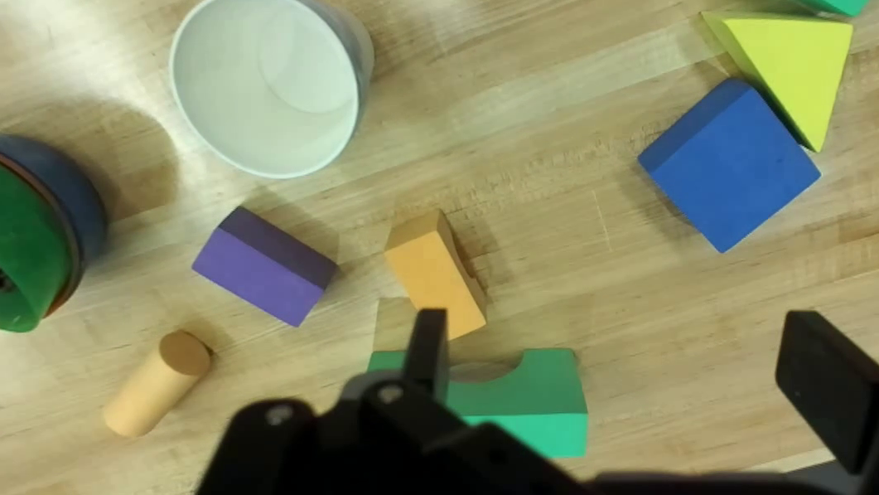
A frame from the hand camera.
1. Next: overall length of the orange arch near 437,274. Measure in cm. A rough figure will do.
about 8 cm
2. Hey, how wide's the orange arch near 437,274 in cm? A rough figure will do.
about 4 cm
3. The plain oblong purple block near 258,274 length in cm? A rough figure will do.
about 7 cm
